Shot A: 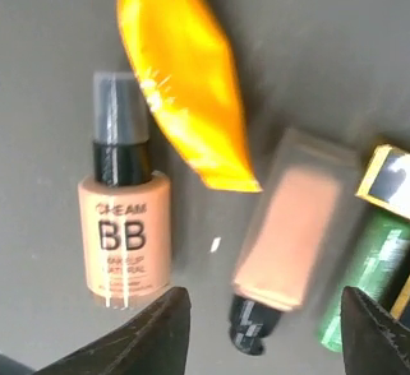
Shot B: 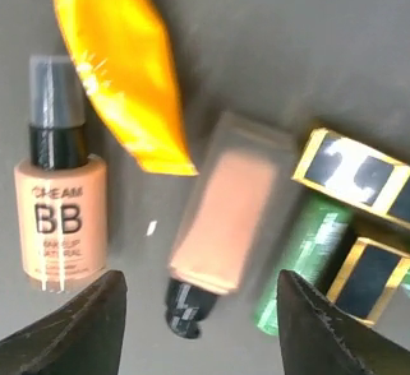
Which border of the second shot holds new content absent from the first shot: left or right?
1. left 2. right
2

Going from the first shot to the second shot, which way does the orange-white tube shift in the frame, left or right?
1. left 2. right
1

